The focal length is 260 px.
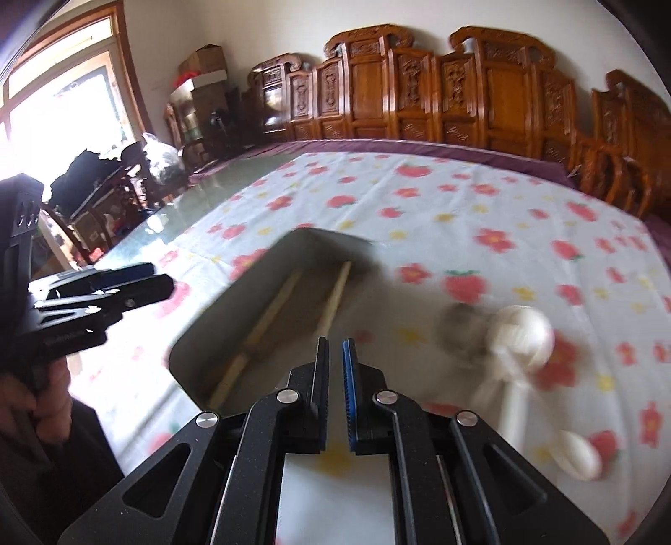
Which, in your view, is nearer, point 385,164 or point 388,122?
point 385,164

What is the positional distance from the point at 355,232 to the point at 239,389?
25.5 cm

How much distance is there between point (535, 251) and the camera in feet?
0.886

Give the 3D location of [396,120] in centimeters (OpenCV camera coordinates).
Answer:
(31.5, -81.6, 108.6)

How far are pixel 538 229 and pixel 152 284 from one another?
47.3cm

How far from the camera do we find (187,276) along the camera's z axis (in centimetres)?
36.6

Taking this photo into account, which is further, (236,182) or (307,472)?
(236,182)

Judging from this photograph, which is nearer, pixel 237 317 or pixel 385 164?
pixel 237 317

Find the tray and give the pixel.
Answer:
(235, 310)

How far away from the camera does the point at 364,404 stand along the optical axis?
0.260 feet

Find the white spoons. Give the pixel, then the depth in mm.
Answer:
(524, 336), 172 mm

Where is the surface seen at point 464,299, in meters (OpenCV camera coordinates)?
(0.135, 0.017, 0.243)

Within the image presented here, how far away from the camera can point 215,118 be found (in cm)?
139.5

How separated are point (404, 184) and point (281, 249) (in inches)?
11.85

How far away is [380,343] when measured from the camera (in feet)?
0.747

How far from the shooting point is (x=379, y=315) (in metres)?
0.250

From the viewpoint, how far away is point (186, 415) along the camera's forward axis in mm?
197

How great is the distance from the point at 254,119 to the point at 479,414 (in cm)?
204.4

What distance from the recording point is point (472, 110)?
850 millimetres
